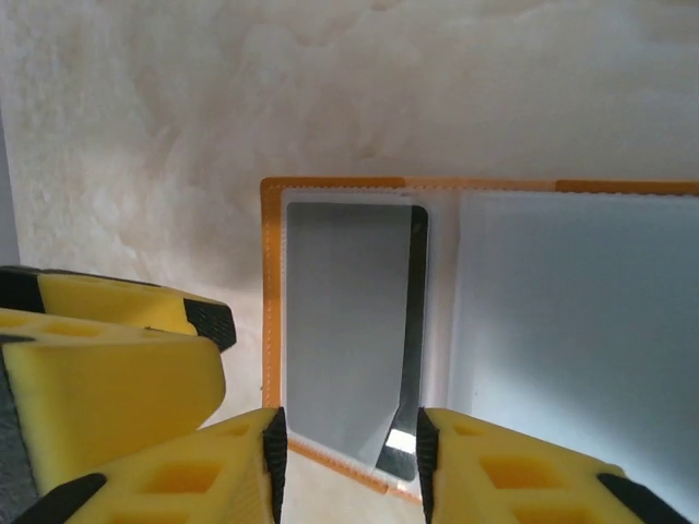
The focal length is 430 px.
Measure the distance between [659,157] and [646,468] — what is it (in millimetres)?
66

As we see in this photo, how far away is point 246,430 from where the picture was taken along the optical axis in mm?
79

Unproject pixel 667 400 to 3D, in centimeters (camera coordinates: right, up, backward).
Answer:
(6.5, -2.7, -8.7)

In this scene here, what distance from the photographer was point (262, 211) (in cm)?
18.1

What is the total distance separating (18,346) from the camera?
0.07 meters

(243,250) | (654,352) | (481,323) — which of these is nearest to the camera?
(654,352)

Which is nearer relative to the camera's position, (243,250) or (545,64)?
(545,64)

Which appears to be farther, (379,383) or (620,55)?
(379,383)

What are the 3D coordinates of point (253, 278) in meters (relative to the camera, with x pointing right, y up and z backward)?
(-0.042, -0.005, -0.191)

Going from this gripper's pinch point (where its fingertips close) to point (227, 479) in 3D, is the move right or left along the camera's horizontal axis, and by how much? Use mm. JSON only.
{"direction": "left", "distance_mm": 18}

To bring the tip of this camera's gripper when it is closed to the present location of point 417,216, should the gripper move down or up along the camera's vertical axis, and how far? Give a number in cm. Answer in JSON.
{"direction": "up", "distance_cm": 5.0}

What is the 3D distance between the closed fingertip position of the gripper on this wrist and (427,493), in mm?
20

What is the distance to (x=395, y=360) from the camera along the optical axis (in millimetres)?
130

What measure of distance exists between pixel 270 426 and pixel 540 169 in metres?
0.09

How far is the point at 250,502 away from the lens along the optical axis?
66 mm

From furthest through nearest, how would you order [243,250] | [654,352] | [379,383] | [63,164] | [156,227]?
[63,164] > [156,227] > [243,250] > [379,383] > [654,352]

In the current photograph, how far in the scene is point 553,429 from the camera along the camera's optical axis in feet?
0.33

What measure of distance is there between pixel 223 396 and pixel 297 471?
109mm

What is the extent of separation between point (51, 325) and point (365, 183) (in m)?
0.10

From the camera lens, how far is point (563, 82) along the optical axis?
102mm

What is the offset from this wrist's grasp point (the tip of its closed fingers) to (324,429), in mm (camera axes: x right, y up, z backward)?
(-10, -26, -67)

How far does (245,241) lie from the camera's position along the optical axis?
19.2 cm

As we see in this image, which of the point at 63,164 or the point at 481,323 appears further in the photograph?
the point at 63,164

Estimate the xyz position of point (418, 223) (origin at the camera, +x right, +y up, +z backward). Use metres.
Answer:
(0.020, 0.012, -0.122)

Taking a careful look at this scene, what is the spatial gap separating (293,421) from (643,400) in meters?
0.13

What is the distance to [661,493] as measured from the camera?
0.291 ft
